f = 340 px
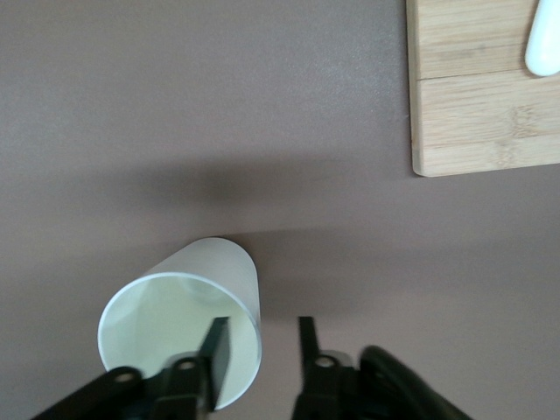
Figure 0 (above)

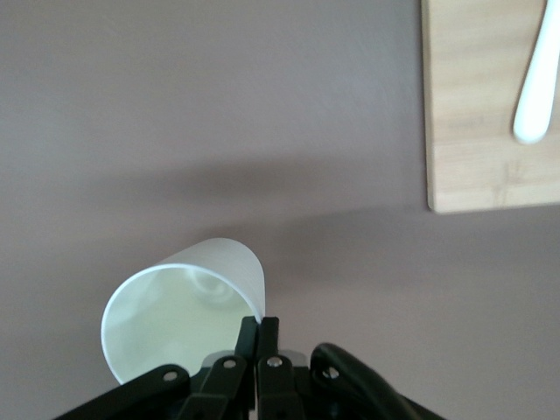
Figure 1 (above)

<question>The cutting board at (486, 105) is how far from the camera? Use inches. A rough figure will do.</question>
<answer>9</answer>
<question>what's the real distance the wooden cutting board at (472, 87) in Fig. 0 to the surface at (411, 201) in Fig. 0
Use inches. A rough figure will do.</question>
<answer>3</answer>
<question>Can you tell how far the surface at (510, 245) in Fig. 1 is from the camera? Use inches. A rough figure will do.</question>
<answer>11</answer>
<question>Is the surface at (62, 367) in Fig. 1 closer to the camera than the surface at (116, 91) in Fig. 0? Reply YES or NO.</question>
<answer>NO</answer>
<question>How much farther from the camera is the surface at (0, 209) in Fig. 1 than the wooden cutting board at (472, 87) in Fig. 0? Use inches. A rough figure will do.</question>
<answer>5</answer>
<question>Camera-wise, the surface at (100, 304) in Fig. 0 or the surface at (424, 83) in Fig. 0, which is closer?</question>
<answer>surface at (424, 83) in Fig. 0</answer>
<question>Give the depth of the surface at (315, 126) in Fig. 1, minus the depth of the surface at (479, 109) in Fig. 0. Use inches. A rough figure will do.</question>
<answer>3</answer>
